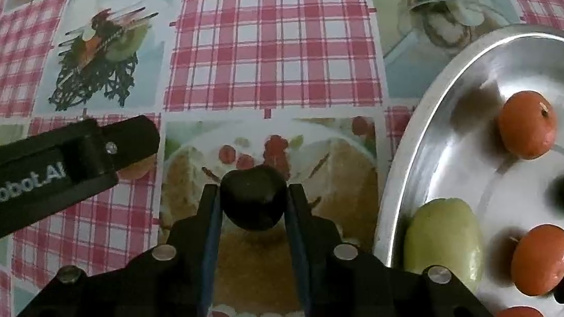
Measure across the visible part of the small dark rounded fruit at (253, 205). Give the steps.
Real size ≈ 2.5 cm
Opposite edges: (253, 166), (253, 231)
Size in pixels = 231 - 166 = 65 px
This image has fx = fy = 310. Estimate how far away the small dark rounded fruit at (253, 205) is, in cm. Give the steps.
Depth = focal length · real size / size in pixels = 310 · 2.5 / 65 = 11.9 cm
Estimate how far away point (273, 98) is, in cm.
16.5
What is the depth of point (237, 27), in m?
0.185
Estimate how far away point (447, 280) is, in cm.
6.1
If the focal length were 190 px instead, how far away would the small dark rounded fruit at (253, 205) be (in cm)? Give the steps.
Depth = focal length · real size / size in pixels = 190 · 2.5 / 65 = 7.3 cm
